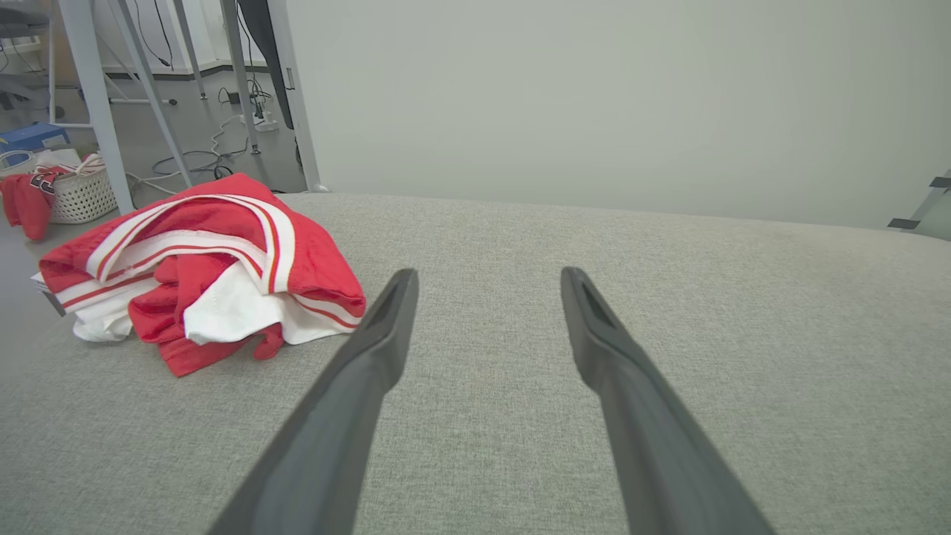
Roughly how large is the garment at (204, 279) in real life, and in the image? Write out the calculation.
Physical span ≈ 19.0 cm
Endpoints: (77, 319), (332, 240)
Span in pixels = √((332 − 77)² + (319 − 240)²) = 267 px
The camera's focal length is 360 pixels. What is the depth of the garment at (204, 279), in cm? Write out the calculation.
Depth = focal length × physical span / span in pixels = 360 × 19.0 / 267 = 25.6 cm
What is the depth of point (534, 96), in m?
0.59
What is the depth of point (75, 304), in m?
0.24
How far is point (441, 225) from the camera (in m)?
0.39
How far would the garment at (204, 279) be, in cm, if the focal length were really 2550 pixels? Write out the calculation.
Depth = focal length × physical span / span in pixels = 2550 × 19.0 / 267 = 181.5 cm
